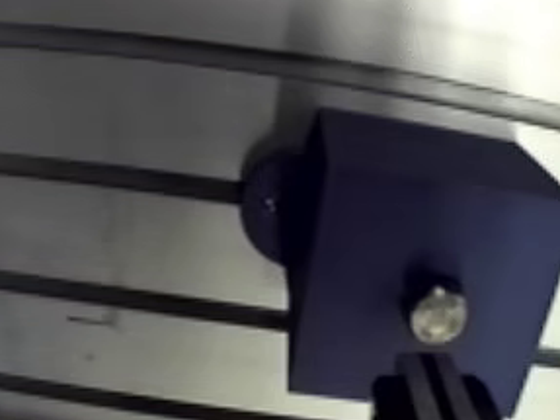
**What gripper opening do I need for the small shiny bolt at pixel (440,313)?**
17 mm.

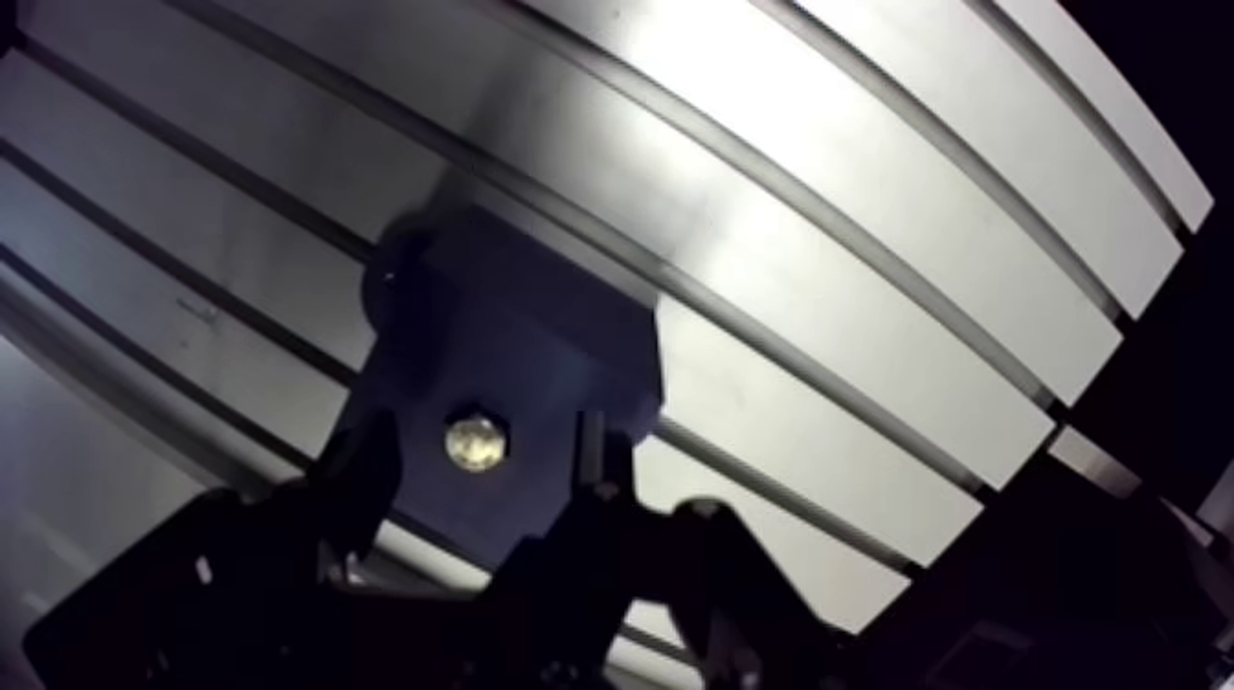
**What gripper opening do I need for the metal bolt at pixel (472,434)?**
15 mm.

